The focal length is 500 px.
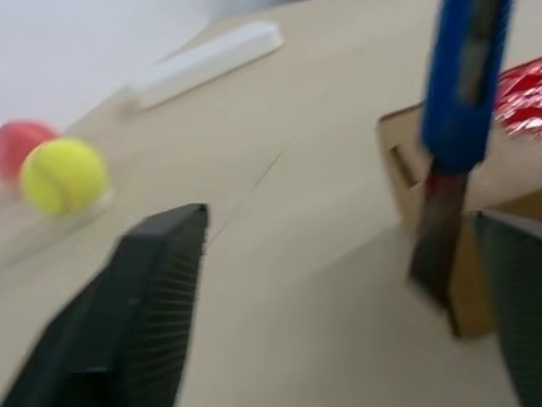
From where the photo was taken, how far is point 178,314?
0.271 ft

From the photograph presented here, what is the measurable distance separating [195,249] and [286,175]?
0.270 meters

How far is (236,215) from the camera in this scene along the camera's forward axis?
1.119ft

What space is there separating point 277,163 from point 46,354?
0.324 m

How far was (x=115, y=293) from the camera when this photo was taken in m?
0.069

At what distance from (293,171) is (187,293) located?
28.0 centimetres

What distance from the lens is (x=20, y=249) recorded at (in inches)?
16.48

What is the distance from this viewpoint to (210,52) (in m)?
0.630

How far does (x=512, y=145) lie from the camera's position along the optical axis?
17.5 cm

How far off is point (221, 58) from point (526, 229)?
0.584m

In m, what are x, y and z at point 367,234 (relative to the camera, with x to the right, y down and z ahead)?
(0.051, 0.016, 0.263)

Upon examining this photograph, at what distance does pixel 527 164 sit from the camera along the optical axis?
16.2cm

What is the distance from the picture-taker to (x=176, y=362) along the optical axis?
8.1 cm

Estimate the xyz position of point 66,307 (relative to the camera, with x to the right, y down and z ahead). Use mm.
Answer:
(-28, 14, 71)

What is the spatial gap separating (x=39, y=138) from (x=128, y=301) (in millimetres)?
513

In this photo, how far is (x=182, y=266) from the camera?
0.279ft

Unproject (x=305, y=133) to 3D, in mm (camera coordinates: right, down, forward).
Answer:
(28, -58, 411)

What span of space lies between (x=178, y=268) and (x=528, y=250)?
0.187 ft
